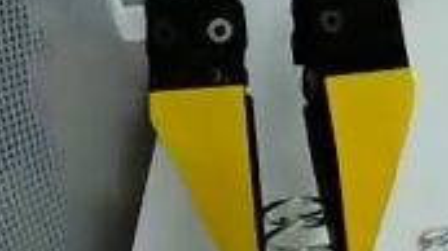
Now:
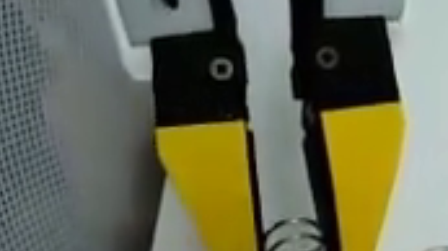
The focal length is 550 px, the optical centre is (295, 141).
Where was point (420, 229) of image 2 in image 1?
[421, 208]
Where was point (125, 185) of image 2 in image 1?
[112, 156]
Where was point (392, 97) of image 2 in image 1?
[401, 62]
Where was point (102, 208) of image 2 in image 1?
[87, 179]
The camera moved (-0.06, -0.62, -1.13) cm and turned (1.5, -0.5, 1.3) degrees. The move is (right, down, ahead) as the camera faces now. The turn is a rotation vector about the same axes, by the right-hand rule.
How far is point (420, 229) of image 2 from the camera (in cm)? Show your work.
Match in image 1: (421, 208)
Lens distortion: small
Without the rotation = (421, 208) rotated by (-1.5, 0.5, -1.3) degrees = (428, 220)
Shift in y = 220 - 229 = -9 px, too small to triangulate
Depth by eye ≈ 26.9 cm
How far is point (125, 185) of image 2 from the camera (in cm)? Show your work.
Match in image 1: (112, 156)
Lens distortion: too large to triangulate
Depth by eye ≈ 28.3 cm
